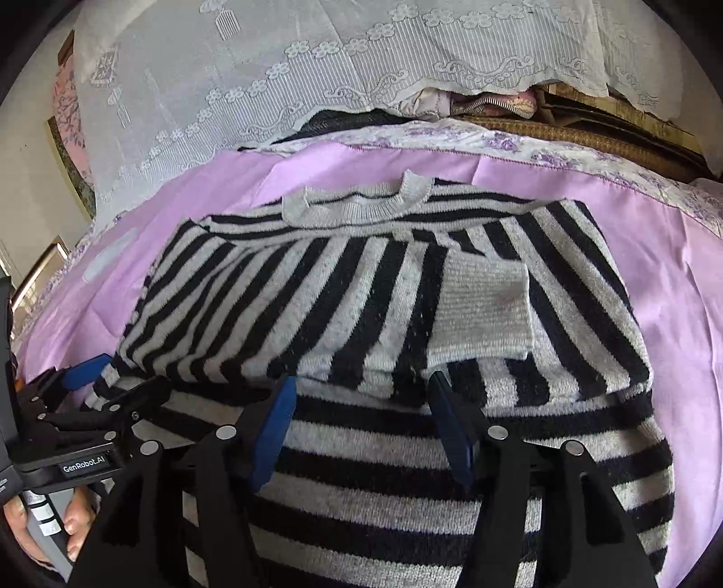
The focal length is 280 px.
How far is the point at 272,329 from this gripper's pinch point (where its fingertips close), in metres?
0.057

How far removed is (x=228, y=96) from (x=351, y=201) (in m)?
0.512

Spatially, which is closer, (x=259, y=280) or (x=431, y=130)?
(x=259, y=280)

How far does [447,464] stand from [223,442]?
0.274 ft

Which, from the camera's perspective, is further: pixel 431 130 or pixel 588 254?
pixel 431 130

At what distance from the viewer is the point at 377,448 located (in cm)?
10.6

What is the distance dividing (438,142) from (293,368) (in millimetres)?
312

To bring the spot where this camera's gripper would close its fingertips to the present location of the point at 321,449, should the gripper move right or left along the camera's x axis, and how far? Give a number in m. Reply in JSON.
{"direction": "left", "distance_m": 0.019}

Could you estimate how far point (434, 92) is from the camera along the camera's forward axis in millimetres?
377

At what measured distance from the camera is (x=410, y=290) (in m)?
0.150

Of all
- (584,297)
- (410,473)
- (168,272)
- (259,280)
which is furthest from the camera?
(168,272)

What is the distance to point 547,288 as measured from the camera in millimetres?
142

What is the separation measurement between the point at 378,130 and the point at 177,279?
1.153ft

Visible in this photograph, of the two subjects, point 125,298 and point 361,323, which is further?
point 125,298

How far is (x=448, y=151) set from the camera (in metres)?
0.276

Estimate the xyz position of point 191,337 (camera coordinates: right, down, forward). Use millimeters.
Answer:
(-116, 20, 163)

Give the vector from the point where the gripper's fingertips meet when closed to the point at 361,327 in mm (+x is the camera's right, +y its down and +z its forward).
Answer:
(-2, -27, 8)

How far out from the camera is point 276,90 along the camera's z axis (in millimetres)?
429

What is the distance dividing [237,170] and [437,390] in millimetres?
467

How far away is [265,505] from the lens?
9.2cm

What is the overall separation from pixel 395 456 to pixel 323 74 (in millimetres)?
599

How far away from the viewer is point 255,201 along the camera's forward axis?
30.1cm

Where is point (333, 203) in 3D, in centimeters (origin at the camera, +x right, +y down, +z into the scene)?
(-3.0, -10.4, 26.4)

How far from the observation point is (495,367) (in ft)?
0.389

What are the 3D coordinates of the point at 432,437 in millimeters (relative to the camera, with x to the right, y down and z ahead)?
(29, 54, 105)

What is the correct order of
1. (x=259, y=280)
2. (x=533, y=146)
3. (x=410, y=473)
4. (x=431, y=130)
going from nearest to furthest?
(x=410, y=473), (x=259, y=280), (x=533, y=146), (x=431, y=130)

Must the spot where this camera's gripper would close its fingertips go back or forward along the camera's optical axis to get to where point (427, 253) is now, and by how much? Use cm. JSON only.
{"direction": "forward", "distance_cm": 3.6}
